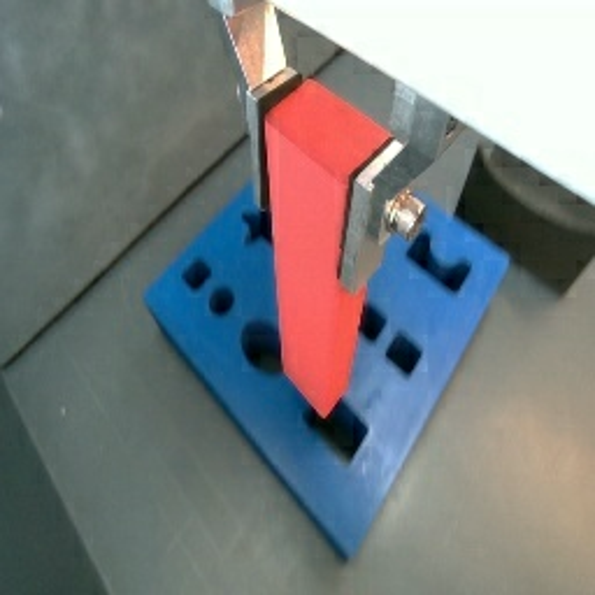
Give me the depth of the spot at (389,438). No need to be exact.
0.25 m
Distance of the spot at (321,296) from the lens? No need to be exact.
0.16 m
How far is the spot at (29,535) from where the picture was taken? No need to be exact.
0.25 m
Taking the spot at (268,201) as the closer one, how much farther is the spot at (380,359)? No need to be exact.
0.12 m
